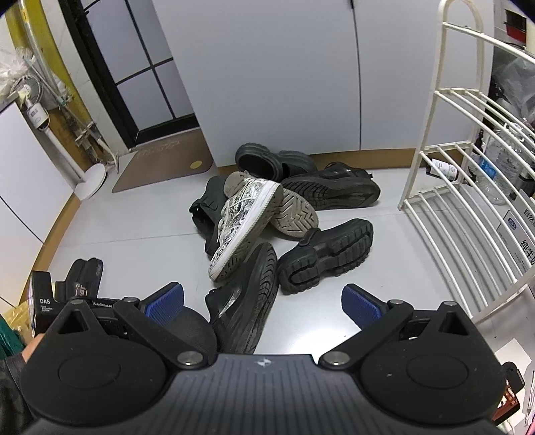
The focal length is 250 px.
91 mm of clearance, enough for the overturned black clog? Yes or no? no
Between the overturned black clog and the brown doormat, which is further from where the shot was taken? brown doormat
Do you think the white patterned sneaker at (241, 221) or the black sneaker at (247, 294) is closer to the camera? black sneaker
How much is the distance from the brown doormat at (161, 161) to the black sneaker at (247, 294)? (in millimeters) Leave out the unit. 948
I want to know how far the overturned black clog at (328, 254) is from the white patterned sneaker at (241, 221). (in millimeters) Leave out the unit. 219
